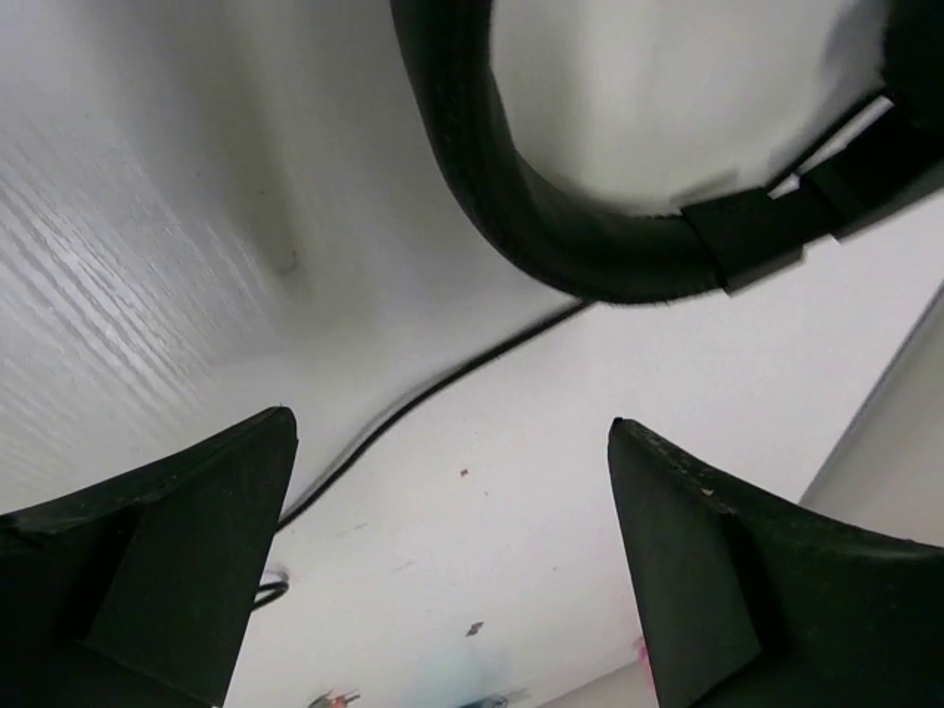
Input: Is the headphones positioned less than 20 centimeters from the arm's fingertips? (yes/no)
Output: yes
